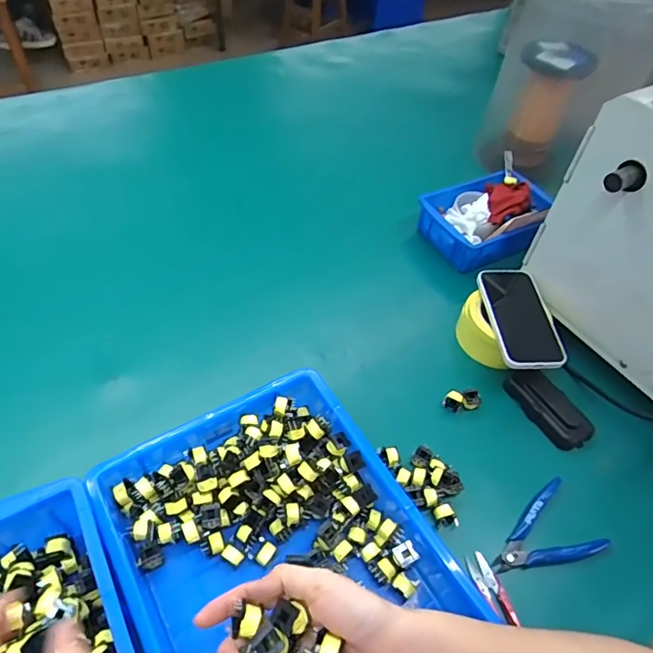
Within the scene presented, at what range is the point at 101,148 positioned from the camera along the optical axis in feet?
2.69

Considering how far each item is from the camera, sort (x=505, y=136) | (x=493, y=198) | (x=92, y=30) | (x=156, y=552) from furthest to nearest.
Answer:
1. (x=92, y=30)
2. (x=505, y=136)
3. (x=493, y=198)
4. (x=156, y=552)

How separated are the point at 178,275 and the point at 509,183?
530 mm

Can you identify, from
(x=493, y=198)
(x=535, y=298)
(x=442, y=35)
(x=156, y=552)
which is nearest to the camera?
(x=156, y=552)

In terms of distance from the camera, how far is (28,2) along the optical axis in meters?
2.16

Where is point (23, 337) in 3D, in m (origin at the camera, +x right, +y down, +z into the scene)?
(-0.433, 0.015, 0.700)

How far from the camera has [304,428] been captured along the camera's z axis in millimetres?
487

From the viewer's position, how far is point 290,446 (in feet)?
1.50

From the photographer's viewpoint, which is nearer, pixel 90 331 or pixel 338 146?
pixel 90 331

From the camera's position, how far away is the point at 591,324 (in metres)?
0.61

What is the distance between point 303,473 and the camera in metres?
0.45

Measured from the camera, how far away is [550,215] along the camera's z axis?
1.854 ft

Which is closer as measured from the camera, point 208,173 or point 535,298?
point 535,298

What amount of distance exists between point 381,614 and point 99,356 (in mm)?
576

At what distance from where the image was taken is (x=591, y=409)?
569mm

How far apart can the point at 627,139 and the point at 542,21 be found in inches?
14.84

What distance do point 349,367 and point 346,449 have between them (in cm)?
14.2

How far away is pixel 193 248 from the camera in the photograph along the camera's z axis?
76.9 cm

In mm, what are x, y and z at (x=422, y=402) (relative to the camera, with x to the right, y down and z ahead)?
(115, 92, 586)

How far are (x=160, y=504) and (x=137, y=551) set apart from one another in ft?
0.14

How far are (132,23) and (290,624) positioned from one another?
2.47 m

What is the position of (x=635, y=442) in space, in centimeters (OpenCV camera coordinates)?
(35.6, 13.4, 56.3)
